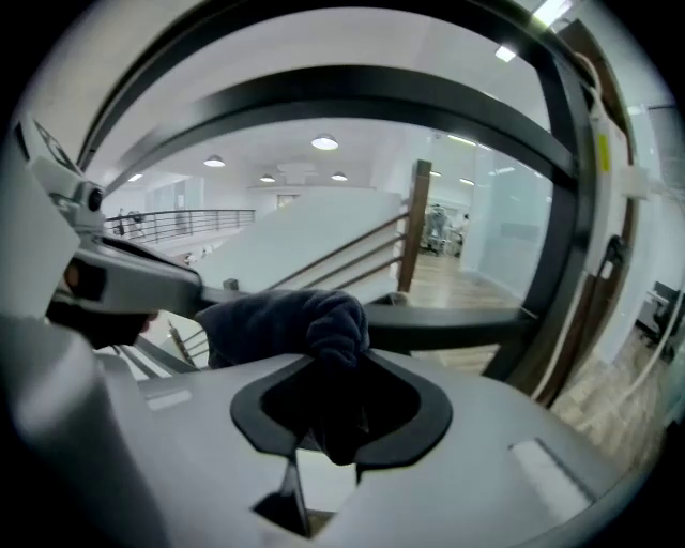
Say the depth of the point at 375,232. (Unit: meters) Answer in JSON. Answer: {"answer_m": 1.437}
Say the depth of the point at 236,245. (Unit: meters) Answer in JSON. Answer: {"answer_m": 1.640}
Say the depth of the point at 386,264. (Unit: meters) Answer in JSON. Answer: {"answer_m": 1.524}
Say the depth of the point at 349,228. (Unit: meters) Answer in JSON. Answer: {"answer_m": 1.481}
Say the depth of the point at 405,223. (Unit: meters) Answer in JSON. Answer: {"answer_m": 1.399}
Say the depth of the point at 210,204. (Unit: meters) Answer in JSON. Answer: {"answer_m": 4.749}
